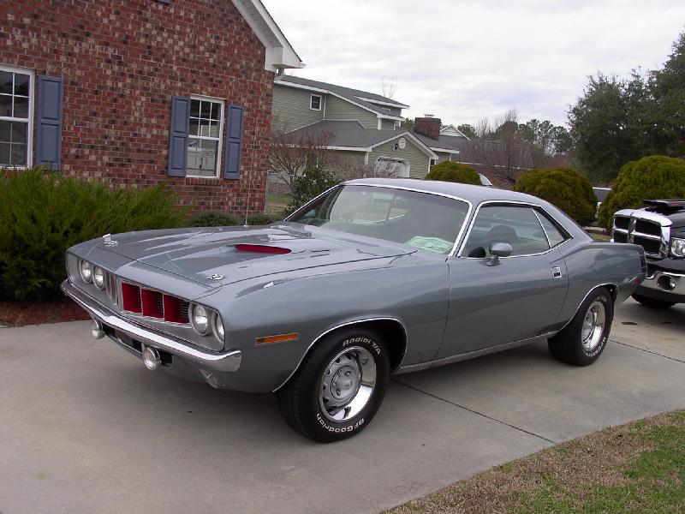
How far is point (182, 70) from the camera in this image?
1110 cm

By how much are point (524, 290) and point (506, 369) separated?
1.03 meters

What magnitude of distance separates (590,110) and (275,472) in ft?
79.7

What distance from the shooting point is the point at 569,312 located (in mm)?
5719

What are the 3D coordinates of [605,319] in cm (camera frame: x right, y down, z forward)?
(238, 56, 625)

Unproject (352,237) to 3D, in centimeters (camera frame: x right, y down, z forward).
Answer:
(7, -14, 511)

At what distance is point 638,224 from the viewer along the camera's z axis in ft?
26.9

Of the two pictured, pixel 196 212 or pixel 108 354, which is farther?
pixel 196 212

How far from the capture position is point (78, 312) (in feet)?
21.5

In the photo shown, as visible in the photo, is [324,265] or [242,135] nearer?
[324,265]

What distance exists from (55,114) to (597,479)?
861cm

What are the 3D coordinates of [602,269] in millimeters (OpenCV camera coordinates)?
(2250, 108, 5980)

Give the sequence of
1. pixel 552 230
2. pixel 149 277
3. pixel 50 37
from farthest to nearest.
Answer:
pixel 50 37
pixel 552 230
pixel 149 277

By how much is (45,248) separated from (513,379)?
4.23 metres

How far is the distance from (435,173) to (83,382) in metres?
14.2

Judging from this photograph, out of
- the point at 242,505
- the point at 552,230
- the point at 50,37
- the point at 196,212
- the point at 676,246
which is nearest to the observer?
the point at 242,505

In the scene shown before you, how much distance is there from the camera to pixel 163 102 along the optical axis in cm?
1092

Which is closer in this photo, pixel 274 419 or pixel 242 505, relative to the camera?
pixel 242 505

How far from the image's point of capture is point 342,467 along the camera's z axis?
3822 mm

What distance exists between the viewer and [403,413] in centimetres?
471

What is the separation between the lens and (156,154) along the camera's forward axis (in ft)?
36.1

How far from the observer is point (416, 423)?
4.55 metres

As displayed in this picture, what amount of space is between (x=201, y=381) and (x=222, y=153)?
8.61 meters
